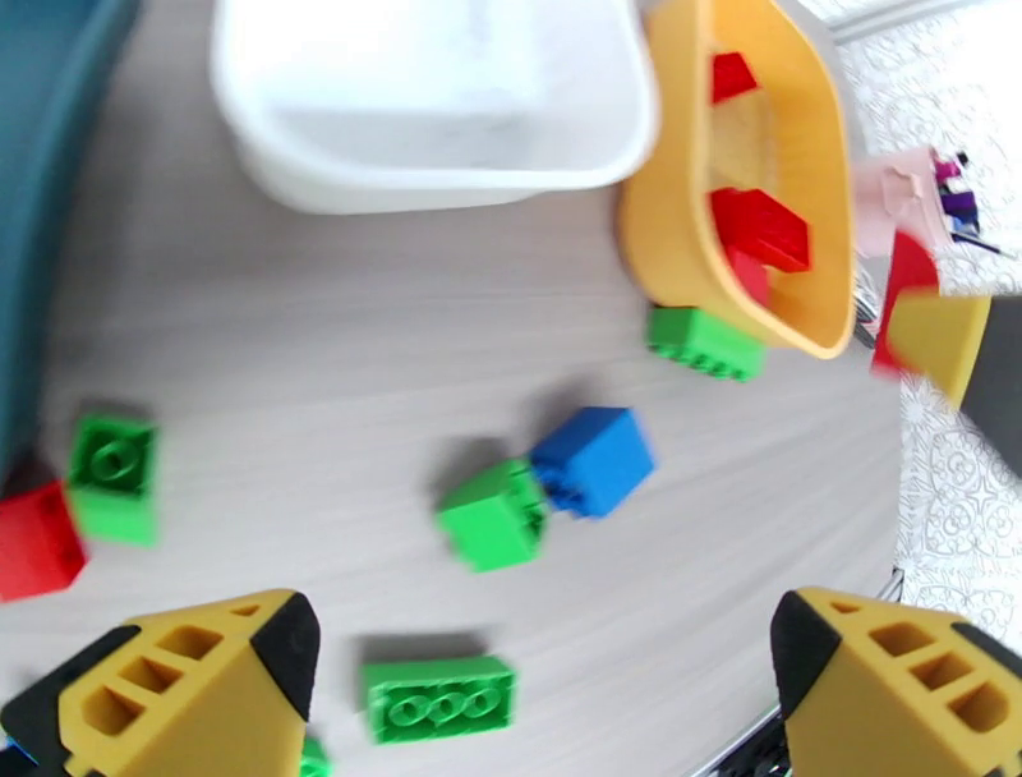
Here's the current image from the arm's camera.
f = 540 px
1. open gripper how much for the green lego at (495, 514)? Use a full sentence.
Measured across, the green lego at (495, 514) comes to 41 mm.
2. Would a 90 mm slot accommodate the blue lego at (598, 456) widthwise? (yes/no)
yes
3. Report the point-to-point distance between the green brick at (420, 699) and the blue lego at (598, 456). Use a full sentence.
The blue lego at (598, 456) lies at a distance from the green brick at (420, 699) of about 123 mm.
